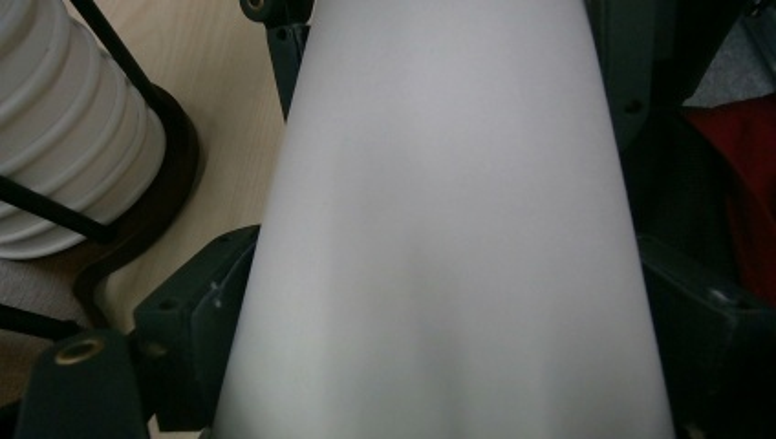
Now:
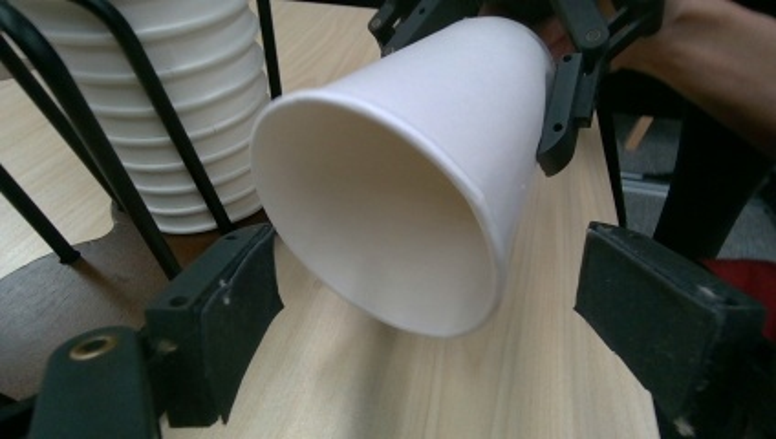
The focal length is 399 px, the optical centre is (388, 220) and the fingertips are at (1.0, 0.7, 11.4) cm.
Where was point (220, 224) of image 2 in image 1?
[87, 233]
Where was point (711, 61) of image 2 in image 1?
out of view
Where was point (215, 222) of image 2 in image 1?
[77, 234]
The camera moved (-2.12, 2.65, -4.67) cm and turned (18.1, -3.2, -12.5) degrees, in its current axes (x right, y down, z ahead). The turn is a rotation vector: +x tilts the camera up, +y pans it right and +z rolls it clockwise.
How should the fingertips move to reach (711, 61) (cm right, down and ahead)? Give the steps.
Match in image 1: out of view, so can't triangulate
Estimated depth ≈ 20.7 cm
Right of the camera ≈ 16.9 cm
Down from the camera ≈ -8.4 cm
Offset = (right, down, depth) - fingertips = (16.9, -8.4, 20.7) - (1.0, 0.7, 11.4) = (15.9, -9.1, 9.3) cm
Is that point where the fingertips would close? no
